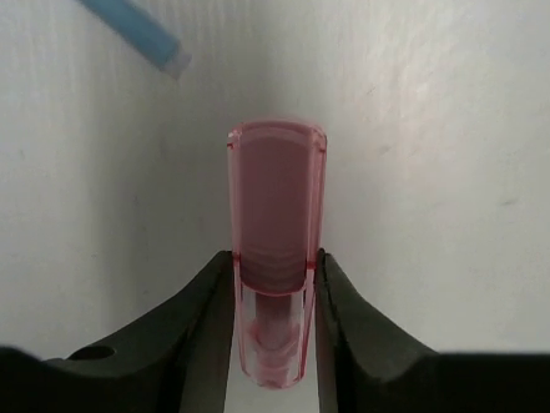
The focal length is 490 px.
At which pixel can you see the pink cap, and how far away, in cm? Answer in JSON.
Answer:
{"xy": [276, 184], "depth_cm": 13.6}

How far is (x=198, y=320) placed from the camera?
3.66 inches

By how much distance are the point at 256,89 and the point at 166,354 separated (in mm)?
123

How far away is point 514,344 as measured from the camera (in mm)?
199

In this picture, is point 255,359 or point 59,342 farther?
point 59,342

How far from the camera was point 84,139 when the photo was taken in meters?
0.19

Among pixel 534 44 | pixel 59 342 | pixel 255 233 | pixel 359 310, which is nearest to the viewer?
pixel 359 310

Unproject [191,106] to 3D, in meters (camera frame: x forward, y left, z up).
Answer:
(0.181, 0.030, 0.037)

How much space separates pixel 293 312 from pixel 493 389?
12.2 centimetres

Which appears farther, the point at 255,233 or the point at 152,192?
the point at 152,192

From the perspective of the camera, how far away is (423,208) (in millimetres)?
186

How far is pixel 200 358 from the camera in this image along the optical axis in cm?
8.7

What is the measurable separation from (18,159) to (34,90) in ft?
0.09

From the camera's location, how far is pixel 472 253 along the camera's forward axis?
190mm

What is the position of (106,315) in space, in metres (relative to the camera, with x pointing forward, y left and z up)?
(0.207, 0.070, -0.045)

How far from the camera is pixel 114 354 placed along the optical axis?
73 millimetres

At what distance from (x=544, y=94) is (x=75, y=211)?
0.18 m

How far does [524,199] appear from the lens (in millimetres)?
182
